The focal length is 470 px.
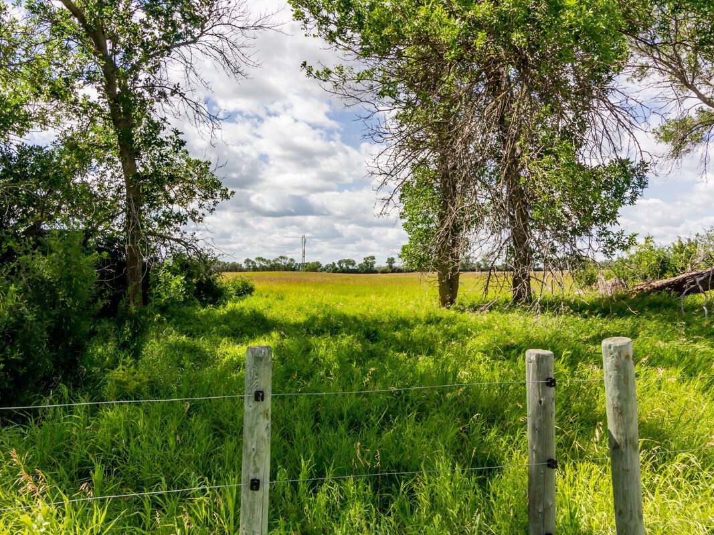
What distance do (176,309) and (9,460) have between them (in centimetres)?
915

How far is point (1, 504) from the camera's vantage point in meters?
3.62

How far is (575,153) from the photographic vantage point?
974cm

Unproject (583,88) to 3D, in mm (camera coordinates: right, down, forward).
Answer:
(4666, -3693, 9851)

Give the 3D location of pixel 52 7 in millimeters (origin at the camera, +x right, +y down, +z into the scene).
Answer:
(-7292, -6239, 11183)

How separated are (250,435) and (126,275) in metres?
11.8

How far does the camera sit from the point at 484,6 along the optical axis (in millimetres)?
8555

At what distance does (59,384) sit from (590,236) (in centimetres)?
888

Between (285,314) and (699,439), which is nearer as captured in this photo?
(699,439)

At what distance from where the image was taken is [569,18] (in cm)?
791

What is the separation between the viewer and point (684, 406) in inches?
207

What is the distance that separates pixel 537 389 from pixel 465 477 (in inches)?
50.0

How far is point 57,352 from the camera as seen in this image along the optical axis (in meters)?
5.92

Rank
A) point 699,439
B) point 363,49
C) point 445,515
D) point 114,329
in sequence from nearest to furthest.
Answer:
1. point 445,515
2. point 699,439
3. point 114,329
4. point 363,49

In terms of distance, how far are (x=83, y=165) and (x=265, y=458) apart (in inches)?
431

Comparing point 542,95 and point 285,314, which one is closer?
point 542,95

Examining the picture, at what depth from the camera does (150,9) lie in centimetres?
1098

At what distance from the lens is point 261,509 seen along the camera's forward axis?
2829mm

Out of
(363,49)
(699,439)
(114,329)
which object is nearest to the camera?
(699,439)

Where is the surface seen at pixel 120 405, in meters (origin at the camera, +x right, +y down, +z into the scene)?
(-2.53, 1.48, 4.99)

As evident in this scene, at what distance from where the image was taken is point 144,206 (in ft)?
38.0

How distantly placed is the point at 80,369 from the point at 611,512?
613cm

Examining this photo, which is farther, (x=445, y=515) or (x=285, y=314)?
(x=285, y=314)
